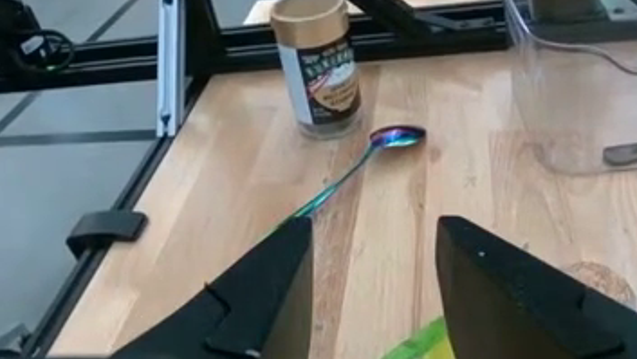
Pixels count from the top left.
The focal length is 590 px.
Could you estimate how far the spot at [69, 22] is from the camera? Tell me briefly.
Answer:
Estimated at 301.8 cm.
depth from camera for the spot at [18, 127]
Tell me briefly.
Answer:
232.2 cm or so.
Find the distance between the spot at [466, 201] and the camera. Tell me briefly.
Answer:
40.5 cm, roughly.
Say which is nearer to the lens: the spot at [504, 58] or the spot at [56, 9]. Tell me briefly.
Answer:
Should be the spot at [504, 58].
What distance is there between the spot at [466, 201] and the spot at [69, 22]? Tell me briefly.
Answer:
Estimated: 308.8 cm.
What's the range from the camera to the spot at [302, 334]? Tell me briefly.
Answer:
8.8 cm.
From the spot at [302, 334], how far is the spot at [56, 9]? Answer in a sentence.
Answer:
That's roughly 359.5 cm.
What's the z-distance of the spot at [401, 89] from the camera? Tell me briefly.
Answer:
Close to 53.1 cm.
